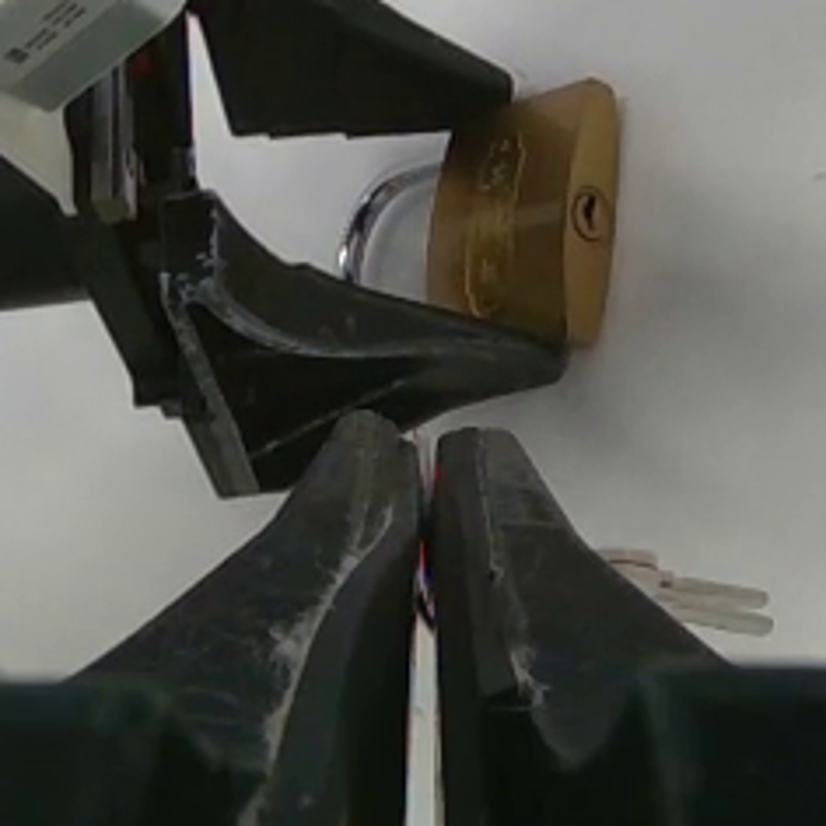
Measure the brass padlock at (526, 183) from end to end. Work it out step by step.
Real span ≈ 5.9 cm
Edge pixels: (515, 326), (533, 99)
Apparent span = √((533 - 515)² + (326 - 99)²) = 228 px
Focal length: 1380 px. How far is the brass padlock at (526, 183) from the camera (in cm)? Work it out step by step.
Depth = focal length × real span / apparent span = 1380 × 5.9 / 228 = 35.7 cm
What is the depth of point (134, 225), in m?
0.28
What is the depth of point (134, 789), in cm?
3.1
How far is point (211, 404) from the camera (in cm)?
29.0
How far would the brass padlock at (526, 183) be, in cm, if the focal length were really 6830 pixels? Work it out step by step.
Depth = focal length × real span / apparent span = 6830 × 5.9 / 228 = 176.7 cm
